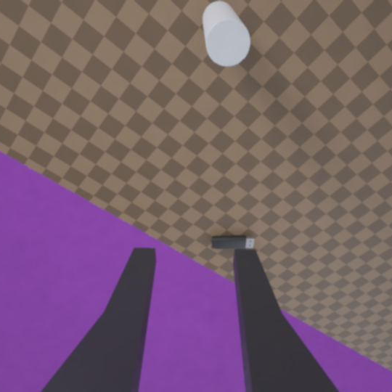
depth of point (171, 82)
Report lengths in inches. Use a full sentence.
The estimated depth of point (171, 82) from the camera is 10.5 in.
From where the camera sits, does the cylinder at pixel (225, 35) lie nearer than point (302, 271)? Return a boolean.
true
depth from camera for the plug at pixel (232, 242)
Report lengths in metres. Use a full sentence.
Measured from the camera, the plug at pixel (232, 242) is 0.359 m away.
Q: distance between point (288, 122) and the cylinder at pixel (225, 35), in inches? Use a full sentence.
The 3D distance between point (288, 122) and the cylinder at pixel (225, 35) comes to 5.2 in.
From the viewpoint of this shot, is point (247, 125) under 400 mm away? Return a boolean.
true
